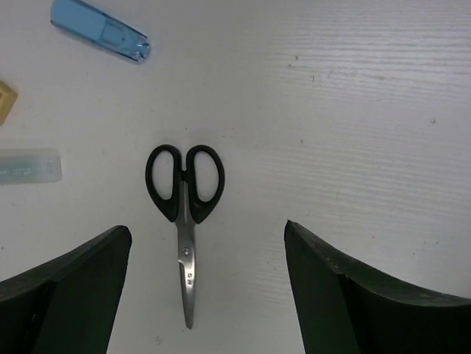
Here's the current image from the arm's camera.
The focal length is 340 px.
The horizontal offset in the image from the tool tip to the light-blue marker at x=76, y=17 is 4.0 inches left.
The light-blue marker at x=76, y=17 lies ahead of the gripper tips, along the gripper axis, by 7.1 inches.
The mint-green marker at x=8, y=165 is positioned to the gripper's left.
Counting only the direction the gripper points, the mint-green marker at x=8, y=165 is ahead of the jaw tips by 4.7 inches.
